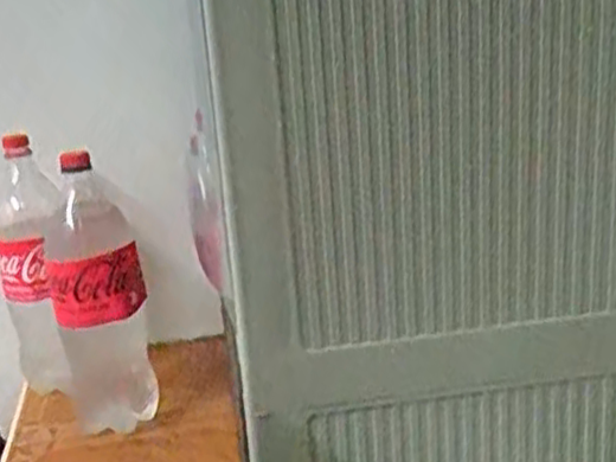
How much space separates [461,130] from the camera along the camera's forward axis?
0.422 metres

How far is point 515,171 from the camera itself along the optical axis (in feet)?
1.405

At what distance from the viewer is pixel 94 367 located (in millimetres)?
902

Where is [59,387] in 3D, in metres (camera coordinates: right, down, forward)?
(-0.286, 0.181, 0.944)

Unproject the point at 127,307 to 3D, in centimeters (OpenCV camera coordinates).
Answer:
(-18.2, 7.7, 82.6)

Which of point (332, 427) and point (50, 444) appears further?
point (50, 444)

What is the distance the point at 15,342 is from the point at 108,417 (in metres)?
0.175

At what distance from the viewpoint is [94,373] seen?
0.901m

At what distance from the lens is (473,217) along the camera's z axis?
0.423 metres

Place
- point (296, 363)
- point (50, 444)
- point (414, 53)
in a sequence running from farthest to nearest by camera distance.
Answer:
point (50, 444), point (296, 363), point (414, 53)

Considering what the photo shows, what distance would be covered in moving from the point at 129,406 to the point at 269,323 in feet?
1.721

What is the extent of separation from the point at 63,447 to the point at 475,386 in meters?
0.574

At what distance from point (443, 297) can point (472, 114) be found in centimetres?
9.8

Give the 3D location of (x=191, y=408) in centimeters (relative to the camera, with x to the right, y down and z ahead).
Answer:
(-13.0, 19.8, 91.9)

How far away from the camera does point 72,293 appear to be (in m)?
0.819

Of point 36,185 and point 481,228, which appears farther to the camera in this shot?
point 36,185

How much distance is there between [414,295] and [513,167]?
8.3 cm

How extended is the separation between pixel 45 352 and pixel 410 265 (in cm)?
63.4

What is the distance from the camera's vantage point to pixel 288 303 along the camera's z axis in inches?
16.65

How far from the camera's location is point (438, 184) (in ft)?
1.363

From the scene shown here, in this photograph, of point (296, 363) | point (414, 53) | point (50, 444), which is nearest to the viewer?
point (414, 53)

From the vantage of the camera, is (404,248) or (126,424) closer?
(404,248)

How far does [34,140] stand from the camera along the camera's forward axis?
947 millimetres
